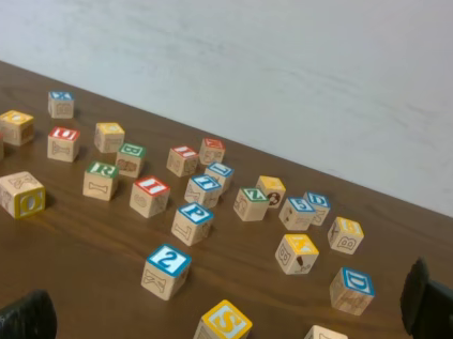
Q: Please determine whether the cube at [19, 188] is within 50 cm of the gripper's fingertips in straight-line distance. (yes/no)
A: Yes.
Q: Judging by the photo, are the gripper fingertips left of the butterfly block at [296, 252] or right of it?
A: left
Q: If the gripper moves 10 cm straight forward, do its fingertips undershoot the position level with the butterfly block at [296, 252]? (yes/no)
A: Yes.
